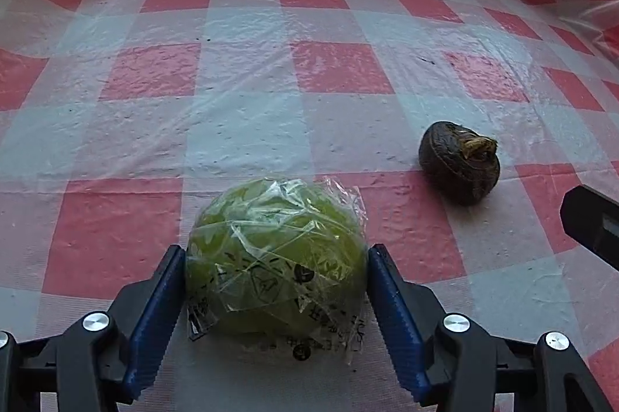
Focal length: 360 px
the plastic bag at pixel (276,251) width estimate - 5.3 centimeters.
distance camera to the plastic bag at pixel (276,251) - 9.1 centimeters.
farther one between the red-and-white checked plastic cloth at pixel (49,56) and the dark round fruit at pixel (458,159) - The red-and-white checked plastic cloth.
